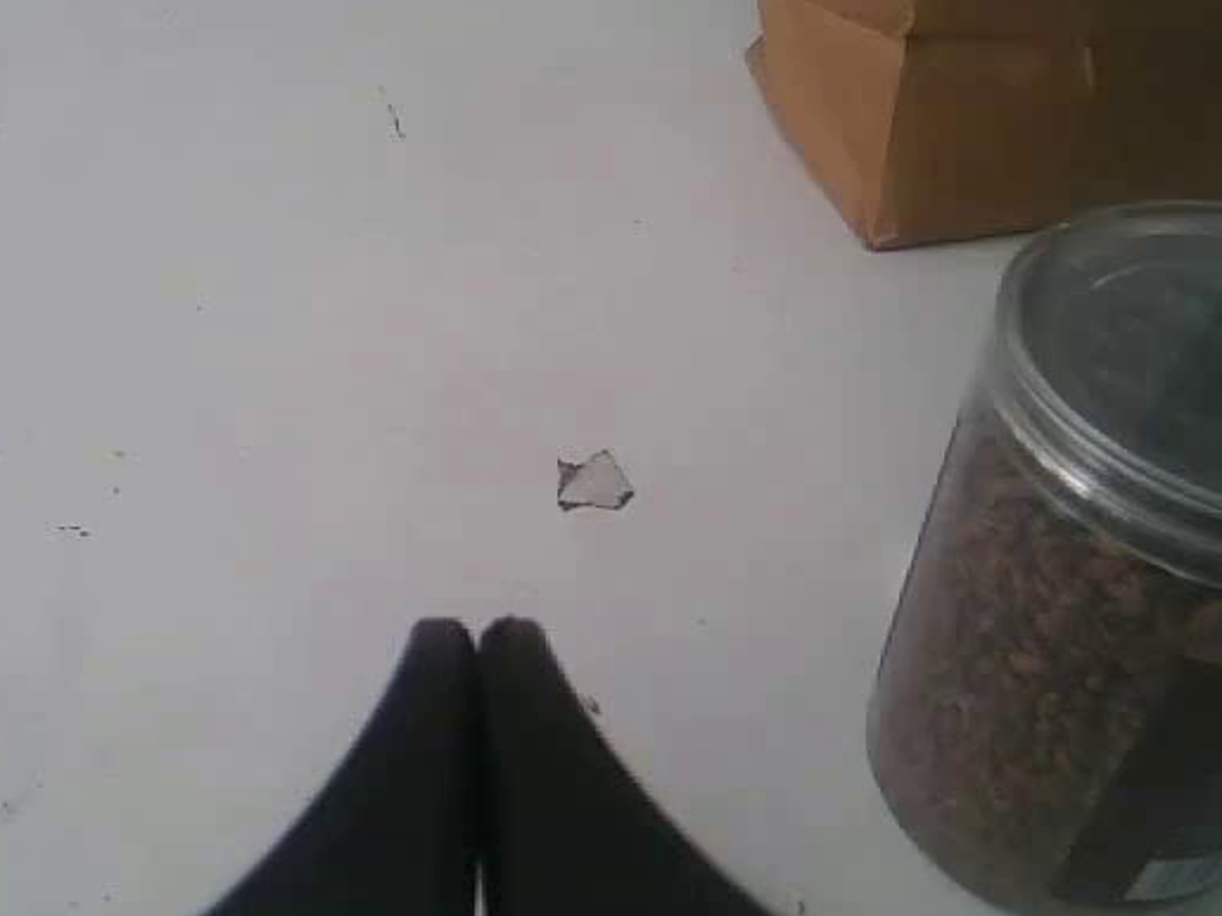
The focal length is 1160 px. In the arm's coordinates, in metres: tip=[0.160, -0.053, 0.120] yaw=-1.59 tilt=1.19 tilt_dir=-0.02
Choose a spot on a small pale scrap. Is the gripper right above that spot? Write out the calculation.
Small pale scrap: at (592, 482)
Where the gripper would land: below the image
Gap right in the image ≈ 0.032 m
Gap up in the image ≈ 0.148 m
Image right, in the arm's axes = (cos(yaw), sin(yaw)) = (cos(-1.59), sin(-1.59)) = (-0.019, -1.000)
Image up, in the arm's axes = (-sin(yaw), cos(yaw)) = (1.000, -0.019)
Move = gap right × image right + gap up × image up = 0.032 × (-0.019, -1.000) + 0.148 × (1.000, -0.019) = (0.147, -0.035) m
New position = tip + move = (0.160, -0.053) + (0.147, -0.035) = (0.307, -0.088) m
Distance to move = √(0.147² + (-0.035)²) = 0.151 m
Lined up (within 0.02 m)? 0.151 ≥ 0.02, so no
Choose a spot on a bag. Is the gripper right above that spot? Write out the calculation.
Bag: at (988, 55)
Where the gripper would land: below the image
Gap right in the image ≈ 0.150 m
Gap up in the image ≈ 0.250 m
Image right, in the arm's axes = (cos(yaw), sin(yaw)) = (cos(-1.59), sin(-1.59)) = (-0.019, -1.000)
Image up, in the arm's axes = (-sin(yaw), cos(yaw)) = (1.000, -0.019)
Move = gap right × image right + gap up × image up = 0.150 × (-0.019, -1.000) + 0.250 × (1.000, -0.019) = (0.247, -0.155) m
New position = tip + move = (0.160, -0.053) + (0.247, -0.155) = (0.407, -0.208) m
Distance to move = √(0.247² + (-0.155)²) = 0.292 m
Lined up (within 0.02 m)? 0.292 ≥ 0.02, so no
